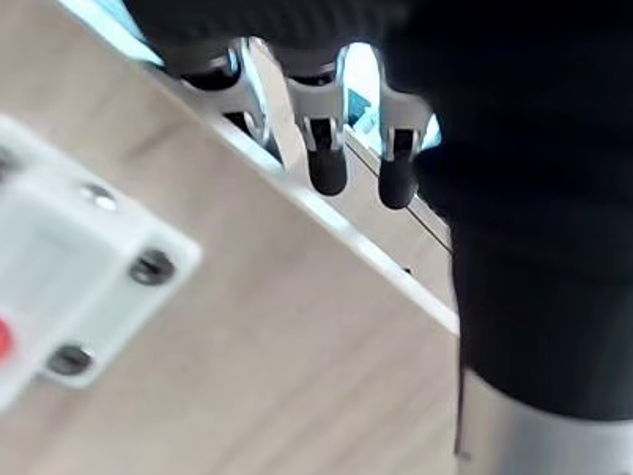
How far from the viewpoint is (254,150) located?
8.3cm

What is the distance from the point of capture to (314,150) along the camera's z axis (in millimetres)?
166

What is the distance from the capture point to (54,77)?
7.2 cm

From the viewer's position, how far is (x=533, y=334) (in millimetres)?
48

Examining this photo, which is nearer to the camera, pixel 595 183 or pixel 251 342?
pixel 595 183

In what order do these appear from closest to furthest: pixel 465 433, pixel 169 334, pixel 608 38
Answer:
1. pixel 608 38
2. pixel 465 433
3. pixel 169 334

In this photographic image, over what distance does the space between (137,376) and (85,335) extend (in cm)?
1.3

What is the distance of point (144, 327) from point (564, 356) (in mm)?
66

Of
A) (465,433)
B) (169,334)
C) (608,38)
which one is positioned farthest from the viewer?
(169,334)

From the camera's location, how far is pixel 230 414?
9.6cm

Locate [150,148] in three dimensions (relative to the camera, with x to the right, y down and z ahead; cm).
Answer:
(-2.3, -1.2, 7.4)

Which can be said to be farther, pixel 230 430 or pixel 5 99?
pixel 230 430

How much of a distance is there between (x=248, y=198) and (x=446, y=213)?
1.40 inches

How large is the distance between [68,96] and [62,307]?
29mm

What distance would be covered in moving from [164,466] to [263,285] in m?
0.053

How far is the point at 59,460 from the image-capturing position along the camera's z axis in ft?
0.312

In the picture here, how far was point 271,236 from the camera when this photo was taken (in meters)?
0.072

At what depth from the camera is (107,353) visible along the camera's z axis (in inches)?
3.32

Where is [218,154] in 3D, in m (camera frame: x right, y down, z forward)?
(-0.015, -0.013, 0.079)

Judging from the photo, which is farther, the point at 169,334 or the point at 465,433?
the point at 169,334

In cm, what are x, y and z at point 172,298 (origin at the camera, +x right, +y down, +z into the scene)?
(-2.2, 0.9, 7.7)

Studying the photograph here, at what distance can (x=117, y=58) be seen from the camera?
0.077m

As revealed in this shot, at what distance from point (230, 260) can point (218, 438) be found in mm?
45
